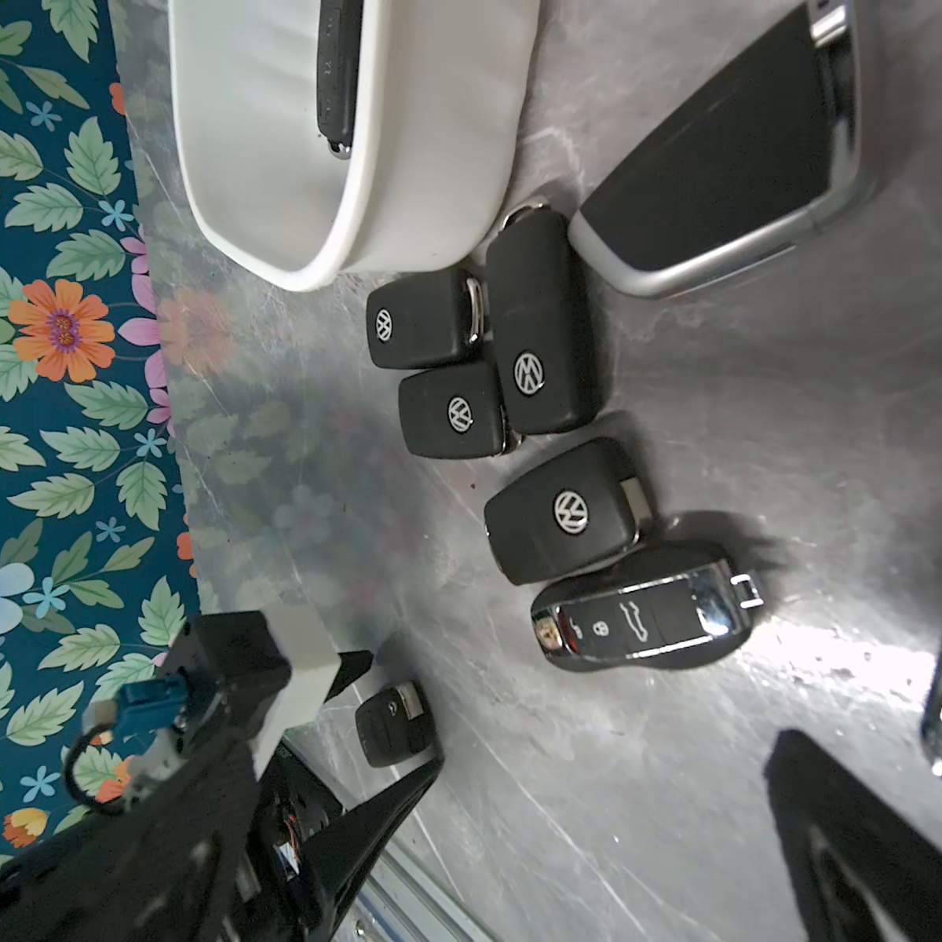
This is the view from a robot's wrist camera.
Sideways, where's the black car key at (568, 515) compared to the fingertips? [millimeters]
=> 22 to the right
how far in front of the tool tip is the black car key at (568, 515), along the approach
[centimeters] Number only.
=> 7.2
